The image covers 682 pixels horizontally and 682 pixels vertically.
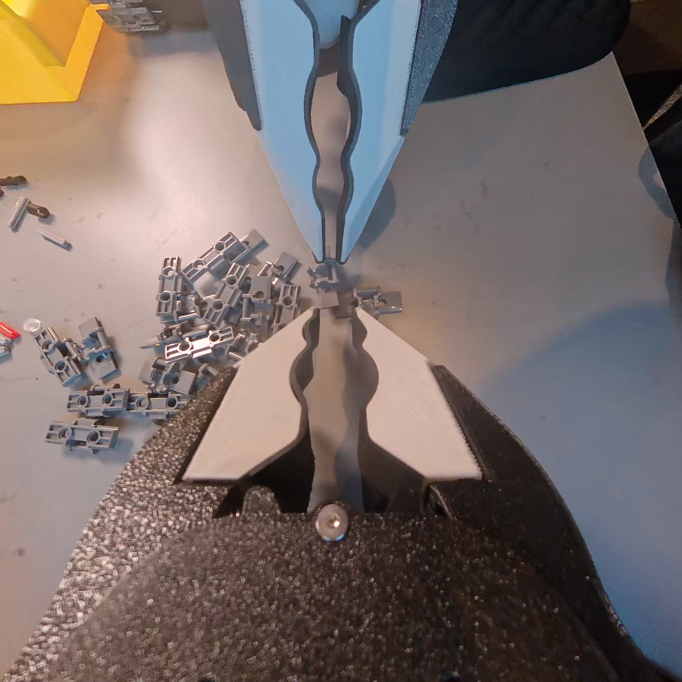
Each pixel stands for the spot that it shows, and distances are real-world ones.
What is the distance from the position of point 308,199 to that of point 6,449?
211 millimetres

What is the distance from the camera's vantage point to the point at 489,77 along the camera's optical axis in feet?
0.64

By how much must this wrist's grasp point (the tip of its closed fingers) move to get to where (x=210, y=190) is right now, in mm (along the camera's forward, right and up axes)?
(41, -88, 87)

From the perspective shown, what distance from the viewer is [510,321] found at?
159 millimetres

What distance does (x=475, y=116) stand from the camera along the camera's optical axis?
19.5 centimetres

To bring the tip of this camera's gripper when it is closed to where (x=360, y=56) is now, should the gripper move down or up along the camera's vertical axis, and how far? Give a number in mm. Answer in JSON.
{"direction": "up", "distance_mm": 95}

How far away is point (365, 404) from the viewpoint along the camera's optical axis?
6.00 inches

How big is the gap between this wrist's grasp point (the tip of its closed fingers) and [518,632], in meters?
0.13

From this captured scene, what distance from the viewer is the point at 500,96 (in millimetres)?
198

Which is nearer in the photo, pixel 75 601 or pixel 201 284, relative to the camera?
pixel 75 601

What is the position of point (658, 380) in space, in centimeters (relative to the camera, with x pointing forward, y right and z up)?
(14.6, 16.1, -2.0)

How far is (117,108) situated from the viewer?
0.22m

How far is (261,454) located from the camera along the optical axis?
0.223 ft

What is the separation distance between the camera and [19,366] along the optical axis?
16.9 centimetres

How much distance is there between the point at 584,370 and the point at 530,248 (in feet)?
0.24

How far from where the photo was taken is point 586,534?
0.13m

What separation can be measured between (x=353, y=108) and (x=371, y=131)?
1.3 centimetres

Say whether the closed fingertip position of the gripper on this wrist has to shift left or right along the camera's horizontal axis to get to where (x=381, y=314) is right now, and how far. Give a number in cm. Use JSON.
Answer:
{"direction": "right", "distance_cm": 2.3}

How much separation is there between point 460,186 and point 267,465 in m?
0.20

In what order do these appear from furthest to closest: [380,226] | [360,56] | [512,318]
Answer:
[380,226]
[512,318]
[360,56]

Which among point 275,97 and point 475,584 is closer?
point 475,584

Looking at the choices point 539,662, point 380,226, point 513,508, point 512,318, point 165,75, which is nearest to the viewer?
point 539,662

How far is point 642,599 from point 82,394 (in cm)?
28.4

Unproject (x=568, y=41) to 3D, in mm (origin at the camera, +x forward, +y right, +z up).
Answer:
(187, 149, 196)

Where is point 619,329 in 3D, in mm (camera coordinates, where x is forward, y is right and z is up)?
(154, 149, 6)

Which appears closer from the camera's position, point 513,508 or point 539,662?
point 539,662

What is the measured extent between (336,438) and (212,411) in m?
0.08
